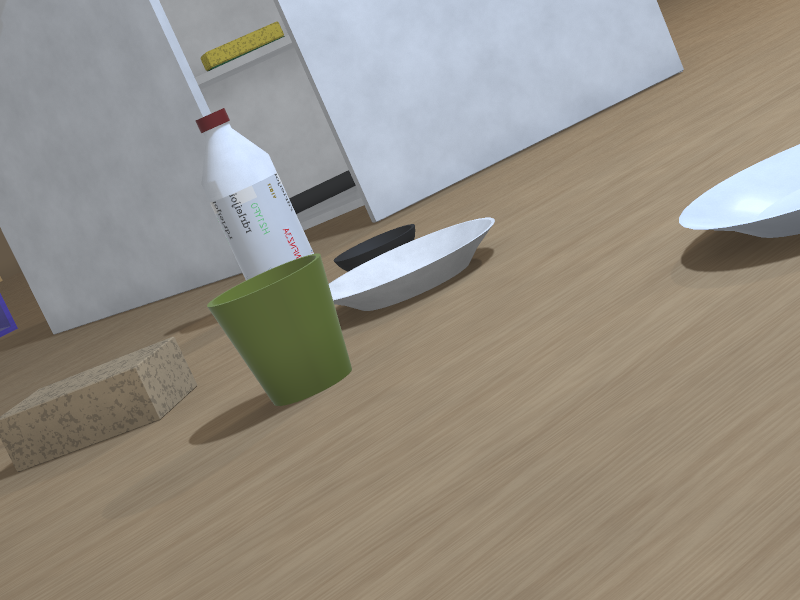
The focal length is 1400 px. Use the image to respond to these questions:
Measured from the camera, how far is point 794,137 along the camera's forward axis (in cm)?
100.5

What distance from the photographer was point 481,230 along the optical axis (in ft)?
3.59

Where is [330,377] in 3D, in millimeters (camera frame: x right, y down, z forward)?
(-43, 48, 871)

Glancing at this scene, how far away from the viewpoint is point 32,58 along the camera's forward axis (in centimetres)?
171.8

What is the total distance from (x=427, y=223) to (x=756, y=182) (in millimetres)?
590

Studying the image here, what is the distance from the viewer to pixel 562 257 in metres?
0.95

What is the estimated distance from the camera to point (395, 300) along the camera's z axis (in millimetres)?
1044

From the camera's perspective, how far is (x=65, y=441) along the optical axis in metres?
1.03

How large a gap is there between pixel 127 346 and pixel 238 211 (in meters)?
0.27

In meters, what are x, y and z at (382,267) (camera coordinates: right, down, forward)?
(-0.014, -0.027, 1.146)

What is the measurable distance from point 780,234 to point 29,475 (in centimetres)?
57.0

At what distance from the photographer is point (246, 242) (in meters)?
1.30

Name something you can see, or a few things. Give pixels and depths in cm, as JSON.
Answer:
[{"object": "cup", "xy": [286, 329], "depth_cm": 85.4}, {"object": "bottle", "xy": [249, 199], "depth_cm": 129.2}]

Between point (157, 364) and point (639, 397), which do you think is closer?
point (639, 397)

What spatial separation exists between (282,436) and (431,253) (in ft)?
1.21

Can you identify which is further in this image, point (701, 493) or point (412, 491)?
point (412, 491)

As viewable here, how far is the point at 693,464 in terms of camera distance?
49.8 cm

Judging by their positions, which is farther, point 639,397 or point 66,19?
point 66,19
